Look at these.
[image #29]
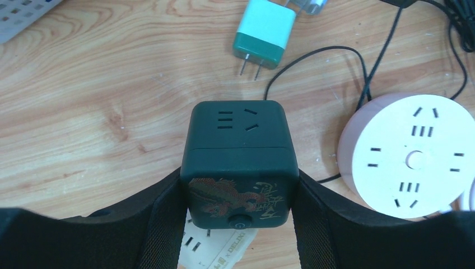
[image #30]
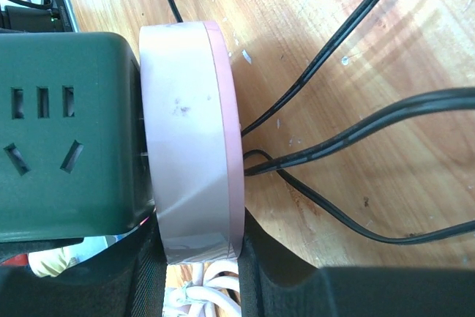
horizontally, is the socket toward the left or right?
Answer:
left
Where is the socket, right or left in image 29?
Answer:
right
